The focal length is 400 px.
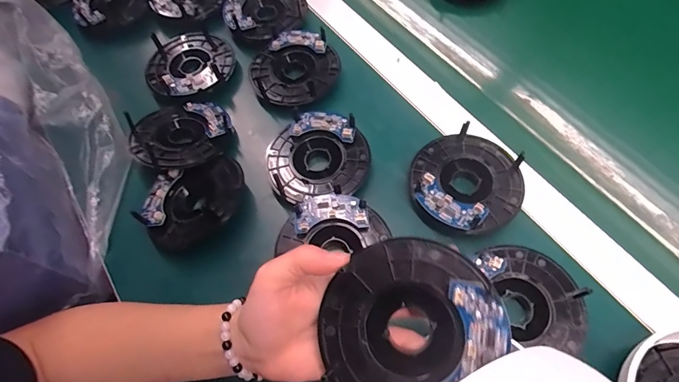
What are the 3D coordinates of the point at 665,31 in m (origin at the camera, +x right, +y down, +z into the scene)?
(0.733, -0.357, 0.890)

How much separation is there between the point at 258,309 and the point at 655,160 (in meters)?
1.118

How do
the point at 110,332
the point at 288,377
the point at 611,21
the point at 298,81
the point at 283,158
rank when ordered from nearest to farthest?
the point at 288,377 < the point at 110,332 < the point at 283,158 < the point at 298,81 < the point at 611,21

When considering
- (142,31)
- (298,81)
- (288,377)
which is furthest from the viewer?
(142,31)

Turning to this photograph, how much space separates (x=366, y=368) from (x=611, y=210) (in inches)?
11.94

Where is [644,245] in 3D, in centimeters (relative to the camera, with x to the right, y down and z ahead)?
(27.9, 5.0, 36.3)

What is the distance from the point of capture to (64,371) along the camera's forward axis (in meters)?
0.298

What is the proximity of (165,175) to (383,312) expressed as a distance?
27.2cm

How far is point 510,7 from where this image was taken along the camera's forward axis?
978mm

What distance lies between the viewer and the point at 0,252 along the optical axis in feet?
0.875

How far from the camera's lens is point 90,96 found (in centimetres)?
40.8

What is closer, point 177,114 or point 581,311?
point 581,311

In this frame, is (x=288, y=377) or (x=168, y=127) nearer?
(x=288, y=377)

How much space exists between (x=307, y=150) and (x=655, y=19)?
3.099 feet

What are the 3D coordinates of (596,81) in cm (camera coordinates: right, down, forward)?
(67.3, -28.7, 104.0)

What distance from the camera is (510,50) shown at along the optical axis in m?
1.060

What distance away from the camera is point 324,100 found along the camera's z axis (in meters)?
0.425

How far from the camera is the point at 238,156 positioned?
0.428 metres

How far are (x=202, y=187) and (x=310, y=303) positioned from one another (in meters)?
0.189

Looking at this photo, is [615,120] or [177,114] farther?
[615,120]

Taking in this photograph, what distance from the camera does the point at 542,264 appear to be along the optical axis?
32.7cm

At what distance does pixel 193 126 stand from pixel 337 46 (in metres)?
0.185

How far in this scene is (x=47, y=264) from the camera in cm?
30.9
